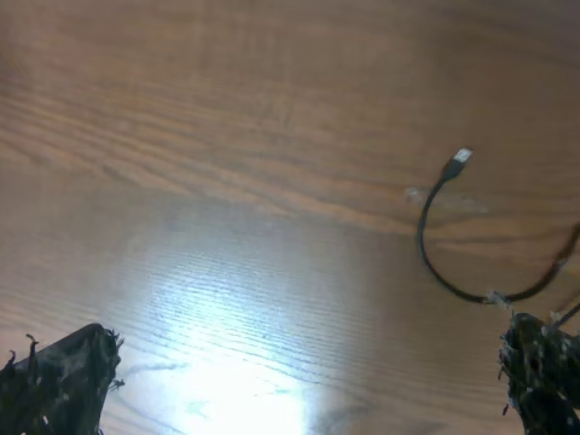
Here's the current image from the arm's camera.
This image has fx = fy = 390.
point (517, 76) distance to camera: 0.365m
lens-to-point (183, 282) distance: 0.413m
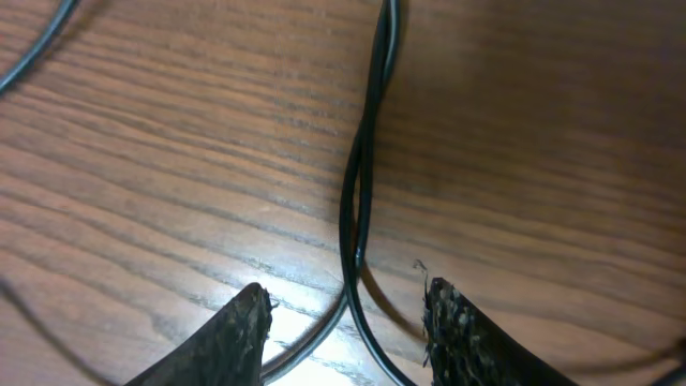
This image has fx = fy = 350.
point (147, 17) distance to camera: 0.145m
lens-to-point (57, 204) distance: 0.154m
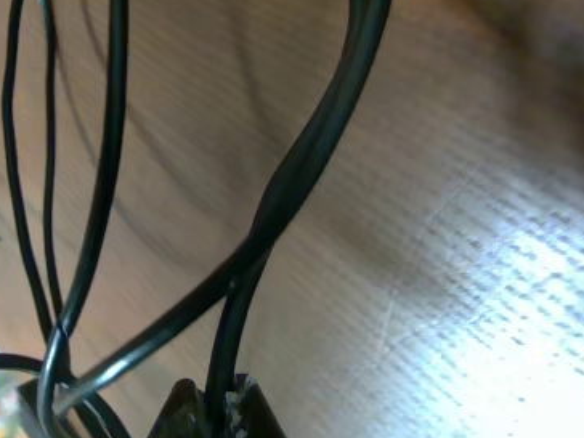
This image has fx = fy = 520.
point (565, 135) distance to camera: 0.115m
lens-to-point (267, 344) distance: 0.197m
